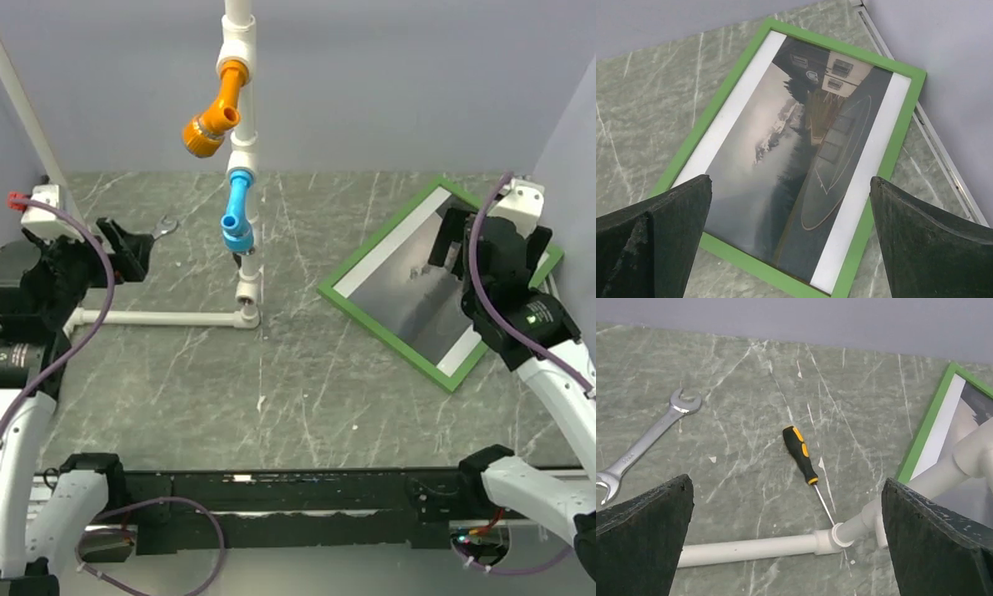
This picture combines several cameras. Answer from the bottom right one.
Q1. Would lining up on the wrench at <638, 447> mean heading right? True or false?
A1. false

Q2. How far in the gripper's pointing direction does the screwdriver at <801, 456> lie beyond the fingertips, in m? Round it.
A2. 0.23m

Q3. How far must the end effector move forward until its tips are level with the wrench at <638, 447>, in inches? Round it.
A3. 8in

